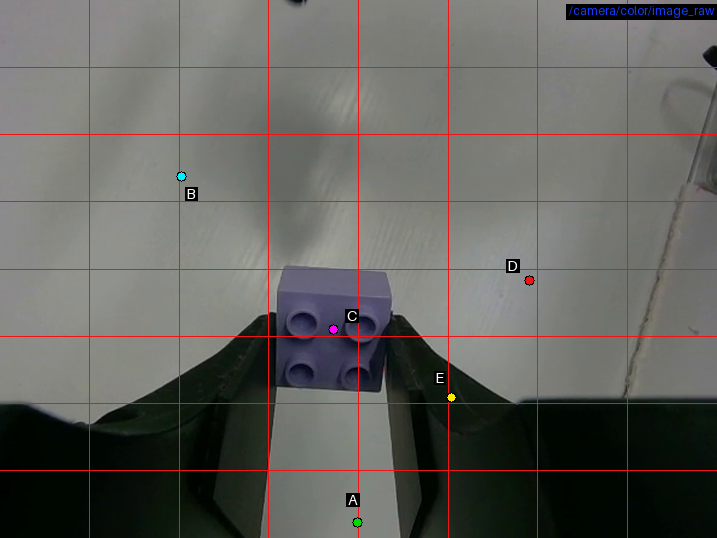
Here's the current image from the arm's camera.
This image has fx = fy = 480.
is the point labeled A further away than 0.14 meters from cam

yes

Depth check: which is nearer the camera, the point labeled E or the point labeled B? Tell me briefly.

The point labeled E, I think.

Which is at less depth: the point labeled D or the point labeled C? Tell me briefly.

The point labeled C, it seems.

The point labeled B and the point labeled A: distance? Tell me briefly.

0.273 meters or so.

